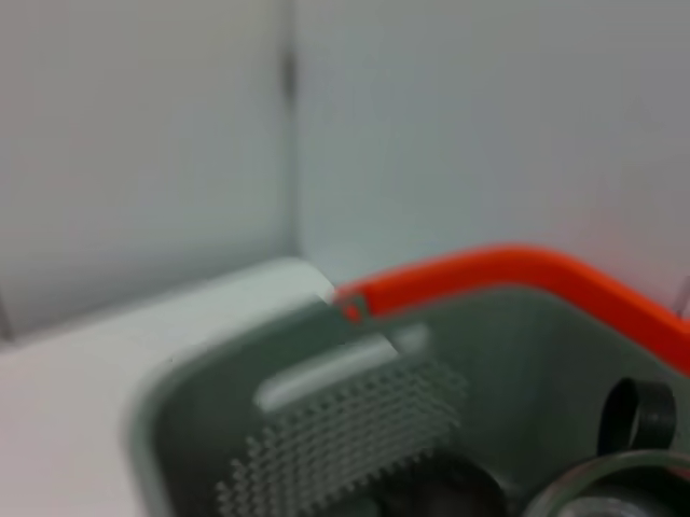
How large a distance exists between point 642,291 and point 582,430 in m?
0.10

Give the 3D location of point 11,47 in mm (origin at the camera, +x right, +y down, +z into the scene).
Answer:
(-266, -166, 514)

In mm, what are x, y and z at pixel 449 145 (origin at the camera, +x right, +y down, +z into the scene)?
(69, -81, 464)

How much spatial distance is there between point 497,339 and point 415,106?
0.614 feet

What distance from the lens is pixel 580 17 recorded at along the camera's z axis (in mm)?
346

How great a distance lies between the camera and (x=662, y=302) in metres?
0.35

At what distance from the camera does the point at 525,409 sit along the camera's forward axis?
430 millimetres

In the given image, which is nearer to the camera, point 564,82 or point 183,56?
point 564,82

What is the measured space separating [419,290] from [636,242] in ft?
0.39

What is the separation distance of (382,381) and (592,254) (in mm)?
143

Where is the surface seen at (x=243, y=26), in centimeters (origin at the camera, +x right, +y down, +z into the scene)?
(-9.4, -20.3, 56.9)

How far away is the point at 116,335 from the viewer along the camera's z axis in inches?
23.52

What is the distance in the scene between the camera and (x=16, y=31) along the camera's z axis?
1.671ft

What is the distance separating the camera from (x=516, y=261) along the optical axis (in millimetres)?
378

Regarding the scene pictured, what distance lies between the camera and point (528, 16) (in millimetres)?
378

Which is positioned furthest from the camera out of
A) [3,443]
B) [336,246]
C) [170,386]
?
[336,246]

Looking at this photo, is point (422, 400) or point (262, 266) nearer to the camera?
point (422, 400)

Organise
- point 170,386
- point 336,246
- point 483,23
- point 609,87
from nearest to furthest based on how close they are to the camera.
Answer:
point 170,386 → point 609,87 → point 483,23 → point 336,246

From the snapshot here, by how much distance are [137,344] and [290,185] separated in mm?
219

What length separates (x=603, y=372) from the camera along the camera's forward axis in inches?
14.49

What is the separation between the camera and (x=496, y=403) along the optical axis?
0.44 metres

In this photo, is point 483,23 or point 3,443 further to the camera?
point 3,443

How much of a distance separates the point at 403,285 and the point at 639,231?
0.418 feet
